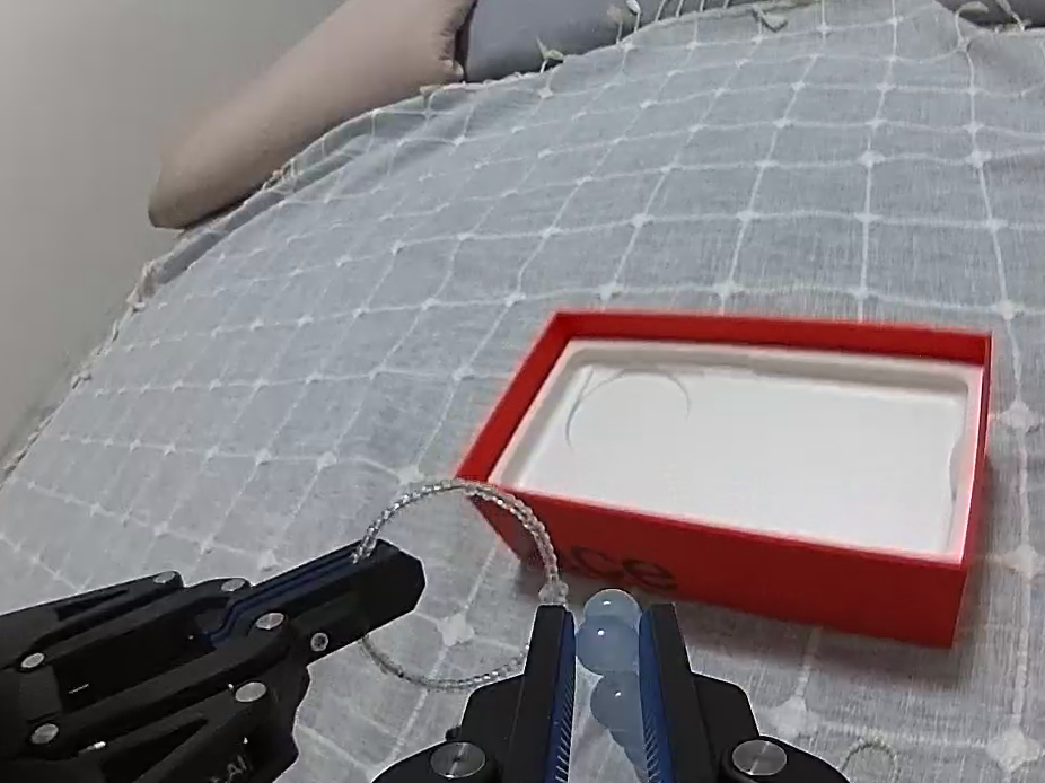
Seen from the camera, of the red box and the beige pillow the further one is the beige pillow.
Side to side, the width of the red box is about 11 cm.
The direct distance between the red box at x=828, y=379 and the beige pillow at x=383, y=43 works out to 84 cm.
